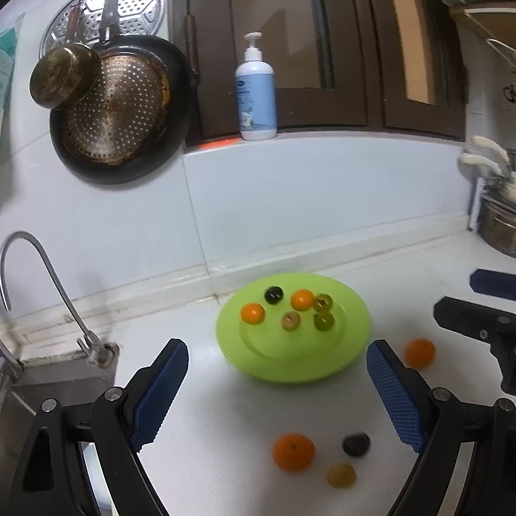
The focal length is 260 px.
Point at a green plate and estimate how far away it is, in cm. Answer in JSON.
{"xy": [267, 352], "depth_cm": 32.4}
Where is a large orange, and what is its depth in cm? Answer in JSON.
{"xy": [292, 449], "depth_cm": 18.8}
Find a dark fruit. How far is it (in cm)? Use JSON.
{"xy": [357, 444], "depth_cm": 19.3}
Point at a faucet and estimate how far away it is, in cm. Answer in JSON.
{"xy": [99, 354], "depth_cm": 32.0}
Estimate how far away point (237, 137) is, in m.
0.38
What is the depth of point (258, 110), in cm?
32.5
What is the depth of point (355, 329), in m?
0.33
